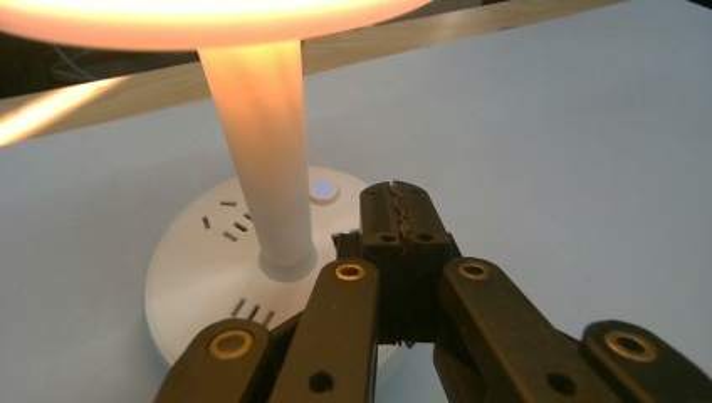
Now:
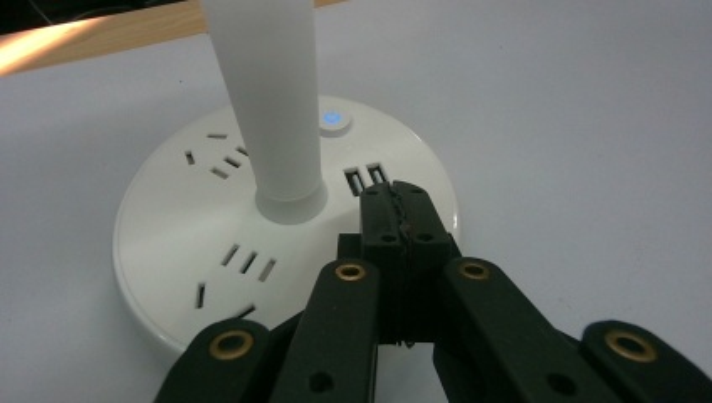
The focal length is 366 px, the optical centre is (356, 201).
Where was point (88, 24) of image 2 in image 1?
[113, 82]
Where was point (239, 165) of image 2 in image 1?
[246, 229]
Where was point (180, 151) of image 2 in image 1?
[198, 217]
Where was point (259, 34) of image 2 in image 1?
[267, 167]
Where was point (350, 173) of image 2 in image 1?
[336, 237]
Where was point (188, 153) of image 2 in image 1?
[205, 219]
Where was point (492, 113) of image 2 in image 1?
[463, 174]
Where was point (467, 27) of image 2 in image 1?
[446, 92]
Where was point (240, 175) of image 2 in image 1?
[247, 238]
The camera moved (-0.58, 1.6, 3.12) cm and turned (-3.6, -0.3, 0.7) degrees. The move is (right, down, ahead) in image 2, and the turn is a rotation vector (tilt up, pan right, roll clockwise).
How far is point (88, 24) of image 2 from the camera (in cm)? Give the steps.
Same point in image 1: (113, 82)
Lens distortion: small
Corrected for the turn = (113, 82) rotated by (3.6, 0.3, -0.7) degrees = (109, 60)
Parallax in y = 60 - 24 = 36 px
Pixels from centre = 60 - 201 = -141 px
Depth = (focal length * move down - pixels from centre * move ahead) / parallax = (366 * 1.6 - (-141) * 3.12) / 36 = (585.6 - (-439.92)) / 36 = 1025.52 / 36 = 28.5 cm
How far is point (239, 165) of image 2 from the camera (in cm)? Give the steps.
Same point in image 1: (246, 229)
Lens distortion: small
Corrected for the turn = (246, 229) rotated by (3.6, 0.3, -0.7) degrees = (249, 207)
Parallax in y = 207 - 165 = 42 px
Pixels from centre = 207 - 201 = 6 px
Depth = (focal length * move down - pixels from centre * move ahead) / parallax = (366 * 1.6 - 6 * 3.12) / 42 = (585.6 - 18.72) / 42 = 566.88 / 42 = 13.5 cm
